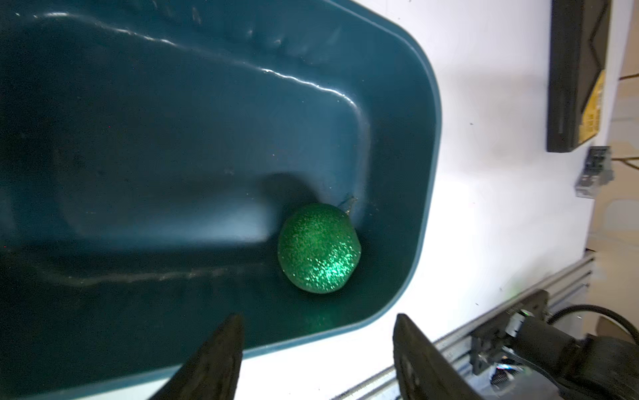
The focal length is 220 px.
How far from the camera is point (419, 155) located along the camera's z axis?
15.1cm

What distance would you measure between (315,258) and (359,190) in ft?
0.256

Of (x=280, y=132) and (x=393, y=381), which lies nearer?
(x=280, y=132)

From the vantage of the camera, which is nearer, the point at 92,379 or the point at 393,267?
the point at 92,379

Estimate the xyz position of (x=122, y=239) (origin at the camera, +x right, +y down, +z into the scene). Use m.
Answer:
(-0.118, 0.023, 0.134)

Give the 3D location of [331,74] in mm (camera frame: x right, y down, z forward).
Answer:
(9, -83, 158)

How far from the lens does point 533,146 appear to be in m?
0.309

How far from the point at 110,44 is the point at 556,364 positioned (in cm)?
53.4

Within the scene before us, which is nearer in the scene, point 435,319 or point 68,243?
point 68,243

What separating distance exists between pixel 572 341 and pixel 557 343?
17 millimetres

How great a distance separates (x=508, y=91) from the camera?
0.267m

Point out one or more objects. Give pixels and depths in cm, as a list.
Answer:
- dark teal plastic bin (429,138): 14.4 cm

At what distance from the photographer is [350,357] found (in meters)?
0.230

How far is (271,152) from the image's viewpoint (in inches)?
6.38

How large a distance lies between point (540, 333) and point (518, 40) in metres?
0.367

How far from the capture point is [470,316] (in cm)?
31.3

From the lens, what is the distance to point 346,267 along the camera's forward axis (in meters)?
0.144

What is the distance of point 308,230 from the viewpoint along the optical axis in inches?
5.68
